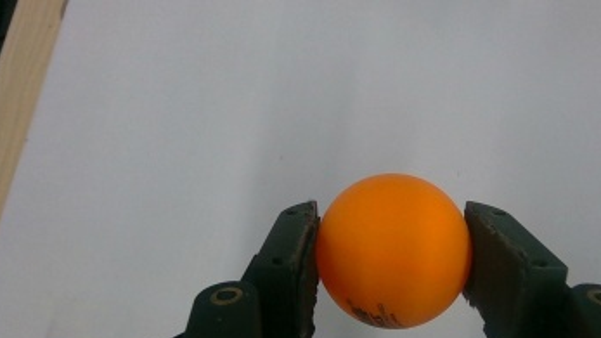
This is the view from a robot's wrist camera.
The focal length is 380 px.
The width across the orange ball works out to 3 centimetres.
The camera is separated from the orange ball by 8 centimetres.
